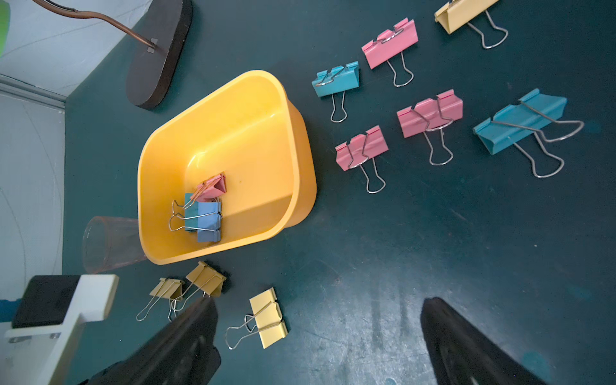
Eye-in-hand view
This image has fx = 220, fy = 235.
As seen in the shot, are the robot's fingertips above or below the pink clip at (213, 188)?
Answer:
Below
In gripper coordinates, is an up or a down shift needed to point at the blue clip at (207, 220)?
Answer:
down
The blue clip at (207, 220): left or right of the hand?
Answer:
left
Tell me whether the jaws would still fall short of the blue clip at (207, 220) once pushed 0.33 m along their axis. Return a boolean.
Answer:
False
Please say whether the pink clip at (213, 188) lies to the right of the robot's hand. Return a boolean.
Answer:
False
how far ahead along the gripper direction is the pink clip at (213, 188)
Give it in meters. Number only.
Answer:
0.203
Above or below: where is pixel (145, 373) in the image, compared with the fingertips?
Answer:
Below
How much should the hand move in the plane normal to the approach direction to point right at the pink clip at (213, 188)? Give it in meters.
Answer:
left 0.140, down 0.045
